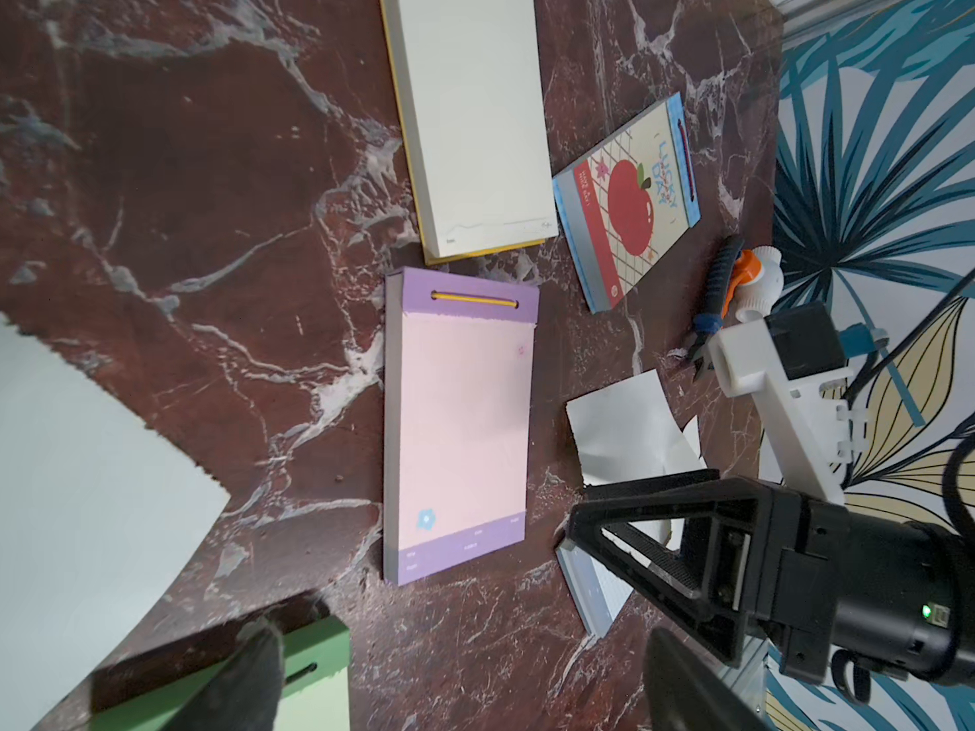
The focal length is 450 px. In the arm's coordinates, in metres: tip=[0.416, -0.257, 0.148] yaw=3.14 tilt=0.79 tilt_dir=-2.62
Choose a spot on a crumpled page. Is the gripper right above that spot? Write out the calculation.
Crumpled page: at (623, 433)
Going straight down, the gripper lands at: (266, 499)
Gap right in the picture ~ 0.253 m
Gap up in the picture ~ -0.002 m
Picture right, in the arm's axes = (cos(yaw), sin(yaw)) = (cos(3.14), sin(3.14)) = (-1.000, 0.002)
Picture up, in the arm's axes = (-sin(yaw), cos(yaw)) = (-0.002, -1.000)
Move = gap right * picture right + gap up * picture up = 0.253 * (-1.000, 0.002) + (-0.002) * (-0.002, -1.000) = (-0.253, 0.003) m
New position = tip + move = (0.416, -0.257) + (-0.253, 0.003) = (0.163, -0.254) m
Distance to move = sqrt((-0.253)**2 + 0.003**2) = 0.253 m
Lined up (within 0.02 m)? 0.253 >= 0.02, so no
